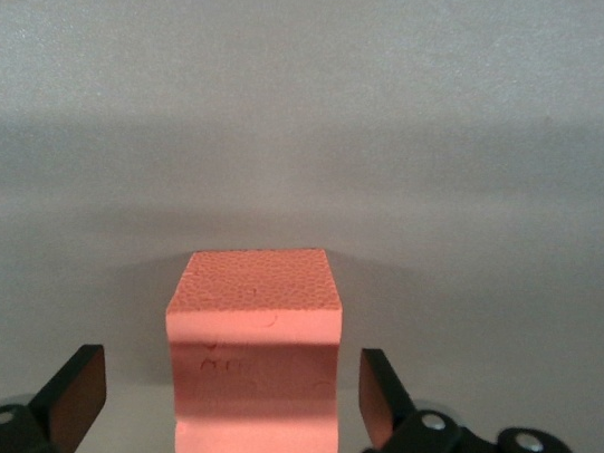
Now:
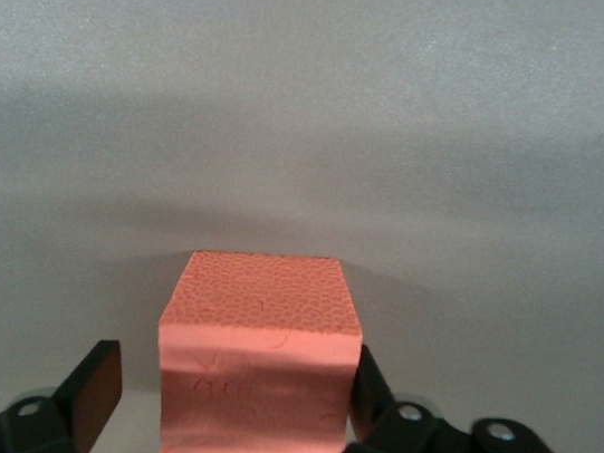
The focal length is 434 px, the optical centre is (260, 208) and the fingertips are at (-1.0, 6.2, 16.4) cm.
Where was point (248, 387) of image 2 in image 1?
[248, 363]
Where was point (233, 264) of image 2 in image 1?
[229, 260]
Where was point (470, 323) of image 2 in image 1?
[449, 297]
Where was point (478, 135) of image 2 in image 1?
[438, 127]
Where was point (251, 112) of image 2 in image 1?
[234, 123]
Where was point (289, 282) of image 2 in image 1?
[279, 271]
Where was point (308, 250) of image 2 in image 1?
[296, 243]
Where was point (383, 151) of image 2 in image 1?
[354, 148]
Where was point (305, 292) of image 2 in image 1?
[293, 278]
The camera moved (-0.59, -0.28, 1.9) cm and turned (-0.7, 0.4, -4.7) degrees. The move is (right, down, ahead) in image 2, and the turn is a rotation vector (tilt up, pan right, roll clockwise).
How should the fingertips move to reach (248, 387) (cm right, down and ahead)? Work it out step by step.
Match in image 1: (248, 363)
Lens distortion: small
Corrected for the turn = (248, 363) rotated by (0.7, -0.4, 4.7) degrees = (233, 355)
Disparity in y = 355 - 387 = -32 px
Pixels from centre = 355 - 208 = 147 px
Depth = (focal length * move down - pixels from centre * move ahead) / disparity = (434 * (-0.28) - 147 * 1.9) / (-32) = (-121.52 - 279.3) / (-32) = -400.82 / (-32) = 12.5 cm
Right of the camera = (x - centre x) * depth / focal length = (248 - 260) * 12.5 / 434 = -0.3 cm
Down from the camera = (y - centre y) * depth / focal length = (387 - 208) * 12.5 / 434 = 5.2 cm
Offset = (right, down, depth) - fingertips = (-0.3, 5.2, 12.5) - (-1.0, 6.2, 16.4) = (0.7, -1.0, -3.9) cm
Between the fingers? maybe
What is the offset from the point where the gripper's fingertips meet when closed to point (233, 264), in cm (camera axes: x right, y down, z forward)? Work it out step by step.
Match in image 1: (229, 260)
Lens distortion: small
Corrected for the turn = (229, 260) rotated by (0.7, -0.4, 4.7) degrees = (222, 252)
Disparity in y = 252 - 264 = -12 px
Pixels from centre = 252 - 208 = 44 px
Depth = (focal length * move down - pixels from centre * move ahead) / disparity = (434 * (-0.28) - 44 * 1.9) / (-12) = (-121.52 - 83.6) / (-12) = -205.12 / (-12) = 17.1 cm
Right of the camera = (x - centre x) * depth / focal length = (233 - 260) * 17.1 / 434 = -1.1 cm
Down from the camera = (y - centre y) * depth / focal length = (264 - 208) * 17.1 / 434 = 2.2 cm
Offset = (right, down, depth) - fingertips = (-1.1, 2.2, 17.1) - (-1.0, 6.2, 16.4) = (-0.1, -4.0, 0.7) cm
Between the fingers? no
